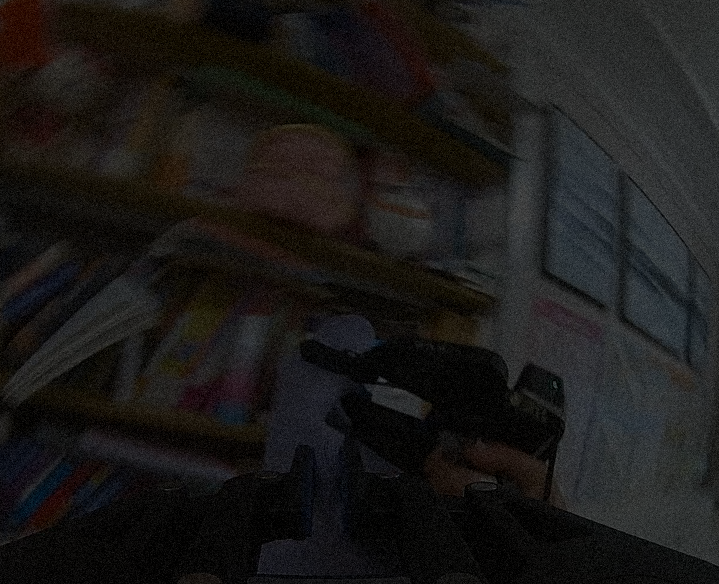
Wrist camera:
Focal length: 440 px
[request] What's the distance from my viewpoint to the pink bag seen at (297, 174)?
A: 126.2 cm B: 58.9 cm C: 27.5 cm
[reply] B: 58.9 cm
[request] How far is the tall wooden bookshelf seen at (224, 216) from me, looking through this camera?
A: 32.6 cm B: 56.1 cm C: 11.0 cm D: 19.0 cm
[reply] B: 56.1 cm
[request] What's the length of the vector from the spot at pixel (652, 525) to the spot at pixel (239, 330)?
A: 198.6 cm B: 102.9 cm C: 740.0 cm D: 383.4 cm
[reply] A: 198.6 cm
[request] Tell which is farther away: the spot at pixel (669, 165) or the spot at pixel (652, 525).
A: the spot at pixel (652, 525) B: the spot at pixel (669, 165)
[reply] B: the spot at pixel (669, 165)
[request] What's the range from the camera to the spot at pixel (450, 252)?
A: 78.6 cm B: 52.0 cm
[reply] A: 78.6 cm
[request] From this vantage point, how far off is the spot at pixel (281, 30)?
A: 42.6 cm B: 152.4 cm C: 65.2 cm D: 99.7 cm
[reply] C: 65.2 cm
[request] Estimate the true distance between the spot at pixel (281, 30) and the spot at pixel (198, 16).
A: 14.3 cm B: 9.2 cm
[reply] A: 14.3 cm
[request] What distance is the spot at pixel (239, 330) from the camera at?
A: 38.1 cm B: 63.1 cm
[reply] B: 63.1 cm
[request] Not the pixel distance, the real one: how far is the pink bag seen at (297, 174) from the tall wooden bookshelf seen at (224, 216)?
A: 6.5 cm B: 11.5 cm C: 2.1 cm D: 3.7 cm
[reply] B: 11.5 cm
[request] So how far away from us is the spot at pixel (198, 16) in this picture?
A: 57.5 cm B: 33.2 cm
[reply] A: 57.5 cm
